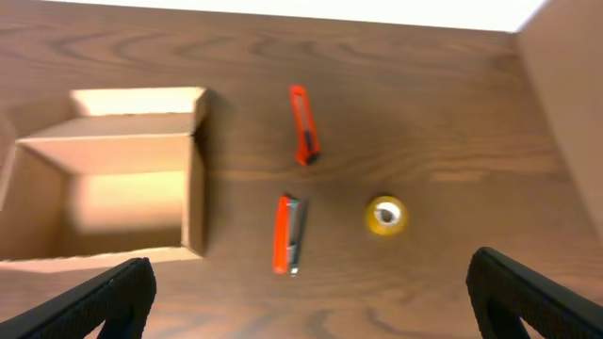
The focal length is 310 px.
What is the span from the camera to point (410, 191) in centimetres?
48.6

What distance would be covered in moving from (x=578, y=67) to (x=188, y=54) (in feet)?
2.255

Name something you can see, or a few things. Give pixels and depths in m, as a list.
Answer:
- yellow tape roll (385, 215): 0.462 m

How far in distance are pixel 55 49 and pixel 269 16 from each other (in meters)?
0.379

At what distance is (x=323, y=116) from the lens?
52.3 centimetres

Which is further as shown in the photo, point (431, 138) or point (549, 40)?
point (549, 40)

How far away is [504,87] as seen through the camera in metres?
0.602

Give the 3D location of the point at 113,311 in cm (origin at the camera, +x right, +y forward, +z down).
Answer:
(-4.1, 6.6, 3.1)

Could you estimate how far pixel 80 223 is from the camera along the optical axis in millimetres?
407

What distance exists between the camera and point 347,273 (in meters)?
0.424

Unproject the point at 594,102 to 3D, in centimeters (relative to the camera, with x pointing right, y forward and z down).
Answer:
(49.5, 50.9, -11.1)

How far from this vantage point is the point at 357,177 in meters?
0.484

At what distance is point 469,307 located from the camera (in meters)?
0.082

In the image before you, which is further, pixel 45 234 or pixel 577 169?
pixel 577 169

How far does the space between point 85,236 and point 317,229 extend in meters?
0.314

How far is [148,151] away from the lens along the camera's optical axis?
0.391 m

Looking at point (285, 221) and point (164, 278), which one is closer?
point (164, 278)

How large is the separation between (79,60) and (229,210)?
36.8cm
